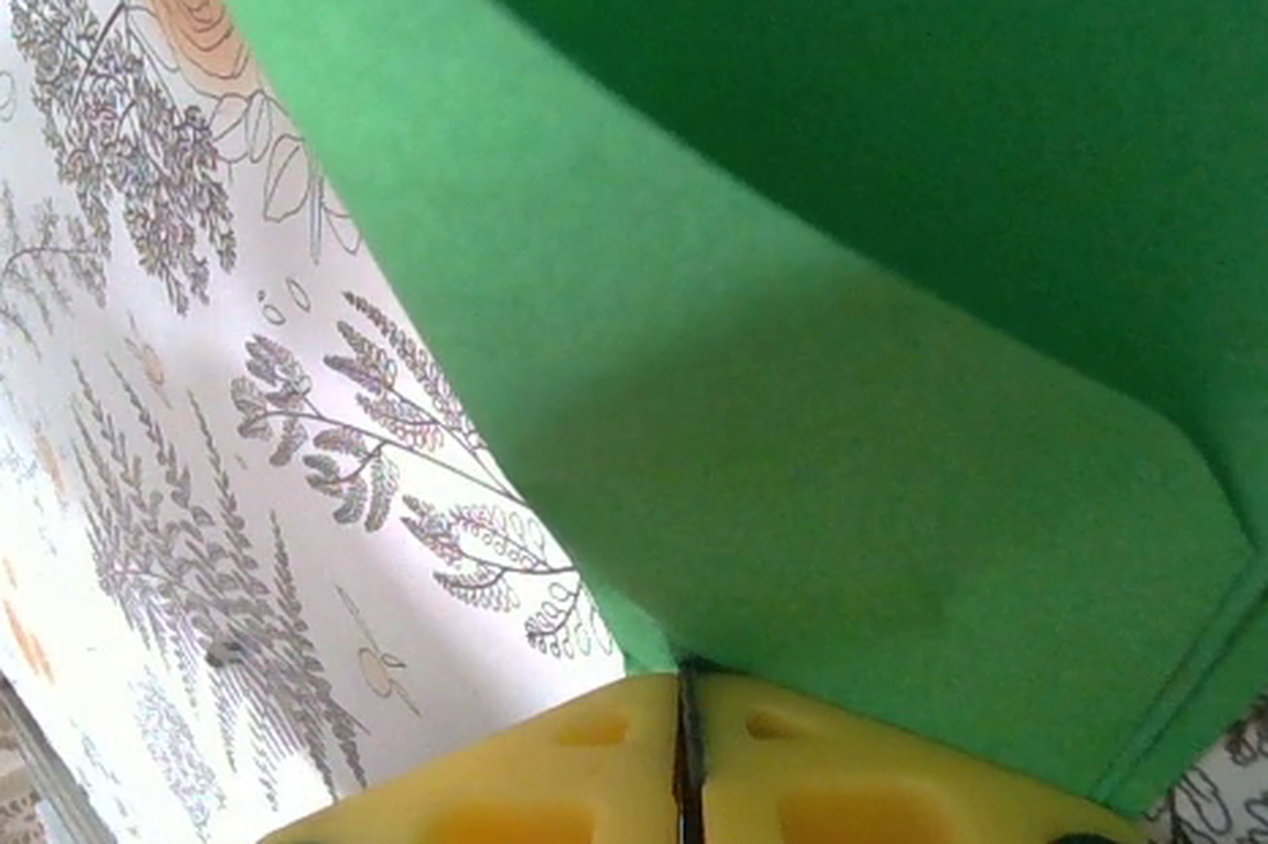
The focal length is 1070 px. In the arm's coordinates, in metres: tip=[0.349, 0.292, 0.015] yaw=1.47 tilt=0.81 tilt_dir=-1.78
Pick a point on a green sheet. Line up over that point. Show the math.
Green sheet: at (926, 123)
Spot straight below the gripper: (708, 708)
Offset right in the picture ≈ 0.022 m
Offset up in the picture ≈ 0.055 m
Picture right, in the arm's axes = (cos(yaw), sin(yaw)) = (cos(1.47), sin(1.47)) = (0.101, 0.995)
Picture up, in the arm's axes = (-sin(yaw), cos(yaw)) = (-0.995, 0.101)
Move = offset right * picture right + offset up * picture up = 0.022 * (0.101, 0.995) + 0.055 * (-0.995, 0.101) = (-0.053, 0.027) m
Target = tip + move = (0.349, 0.292) + (-0.053, 0.027) = (0.296, 0.319) m
Length of the move = sqrt((-0.053)^2 + 0.027^2) = 0.059 m
Lined up already (within 0.02 m)? 0.059 >= 0.02, so no
